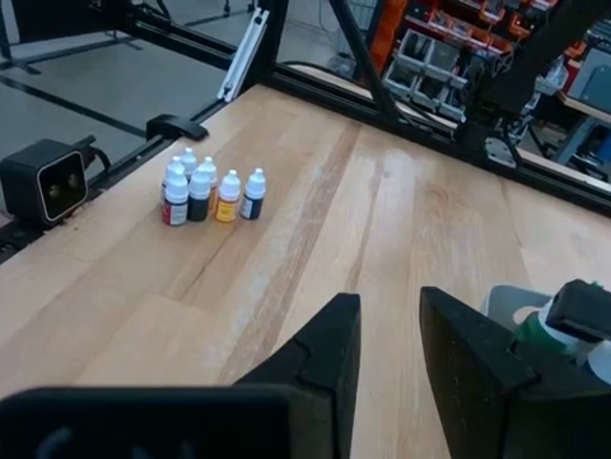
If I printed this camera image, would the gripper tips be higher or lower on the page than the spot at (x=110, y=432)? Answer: higher
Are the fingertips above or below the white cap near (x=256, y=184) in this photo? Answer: below
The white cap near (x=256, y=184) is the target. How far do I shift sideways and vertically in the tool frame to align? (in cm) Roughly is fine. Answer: 10 cm to the left, 4 cm down
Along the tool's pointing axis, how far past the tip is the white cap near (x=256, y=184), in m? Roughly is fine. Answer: 0.27 m
